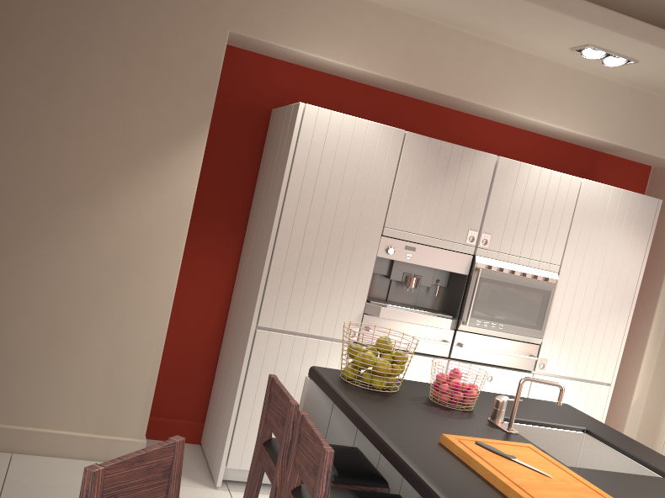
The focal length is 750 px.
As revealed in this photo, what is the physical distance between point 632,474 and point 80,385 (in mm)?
2997

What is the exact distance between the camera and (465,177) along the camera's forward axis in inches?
177

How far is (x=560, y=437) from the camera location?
3.28 meters

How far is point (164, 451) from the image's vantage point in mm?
2014

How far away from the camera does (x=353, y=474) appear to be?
2.84m

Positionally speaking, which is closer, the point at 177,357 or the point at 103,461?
the point at 103,461

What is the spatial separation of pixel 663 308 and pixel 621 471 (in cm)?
273

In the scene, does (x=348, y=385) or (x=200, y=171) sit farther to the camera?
(x=200, y=171)

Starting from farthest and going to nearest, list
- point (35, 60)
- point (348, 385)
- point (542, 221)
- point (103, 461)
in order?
point (542, 221) → point (103, 461) → point (35, 60) → point (348, 385)

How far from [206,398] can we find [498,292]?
2.04m

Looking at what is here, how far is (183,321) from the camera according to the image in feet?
15.9

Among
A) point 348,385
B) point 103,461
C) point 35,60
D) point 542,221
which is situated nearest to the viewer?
point 348,385

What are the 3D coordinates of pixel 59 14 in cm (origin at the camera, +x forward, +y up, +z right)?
(402, 125, -145)

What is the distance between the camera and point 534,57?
4.88 m

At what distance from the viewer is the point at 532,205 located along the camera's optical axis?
4.67 metres

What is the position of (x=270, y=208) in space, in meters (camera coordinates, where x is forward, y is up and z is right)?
(4.34, 0.24, -0.36)

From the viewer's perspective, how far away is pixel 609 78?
16.6 ft

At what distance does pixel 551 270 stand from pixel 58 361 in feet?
10.0

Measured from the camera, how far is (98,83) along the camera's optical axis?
4121 mm

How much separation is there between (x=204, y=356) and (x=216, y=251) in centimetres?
70

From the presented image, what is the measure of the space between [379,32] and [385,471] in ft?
8.51

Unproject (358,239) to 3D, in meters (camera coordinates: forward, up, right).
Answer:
(4.36, 0.06, 0.15)
